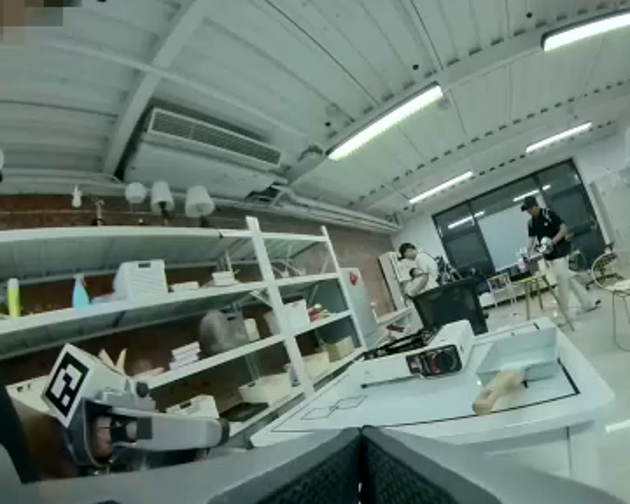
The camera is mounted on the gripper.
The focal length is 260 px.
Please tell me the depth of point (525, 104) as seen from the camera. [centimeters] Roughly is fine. Roughly 278 centimeters.
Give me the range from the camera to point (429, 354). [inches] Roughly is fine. Looks like 22 inches.
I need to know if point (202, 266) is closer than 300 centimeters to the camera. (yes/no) Yes.
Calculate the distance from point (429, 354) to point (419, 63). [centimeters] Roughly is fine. 258 centimeters
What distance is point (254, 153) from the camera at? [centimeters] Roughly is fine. Somewhere near 239 centimeters.
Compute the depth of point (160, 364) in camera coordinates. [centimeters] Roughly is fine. Depth: 176 centimeters.
